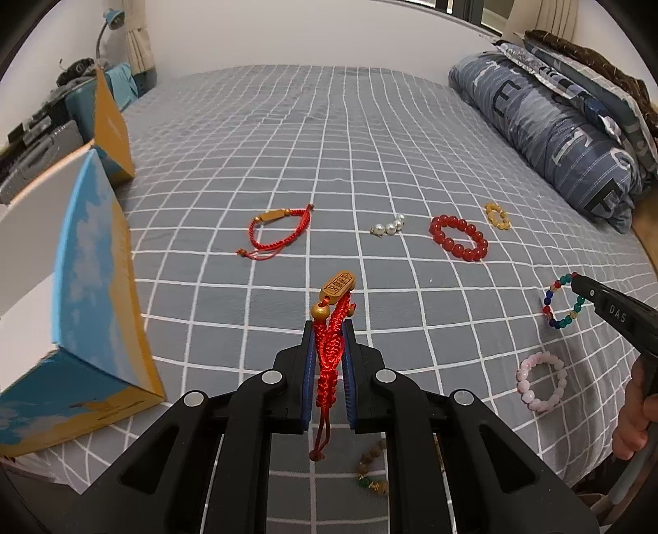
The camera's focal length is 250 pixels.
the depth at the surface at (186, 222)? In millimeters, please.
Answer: The depth is 258 millimeters.
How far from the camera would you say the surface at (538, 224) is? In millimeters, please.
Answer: About 323 millimeters.
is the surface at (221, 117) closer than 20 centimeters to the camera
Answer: no
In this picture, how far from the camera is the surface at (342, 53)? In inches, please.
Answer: The depth is 30.9 inches.
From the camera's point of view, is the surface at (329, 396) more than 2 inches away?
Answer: yes
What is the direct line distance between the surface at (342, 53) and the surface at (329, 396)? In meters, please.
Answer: Estimated: 1.203 meters.
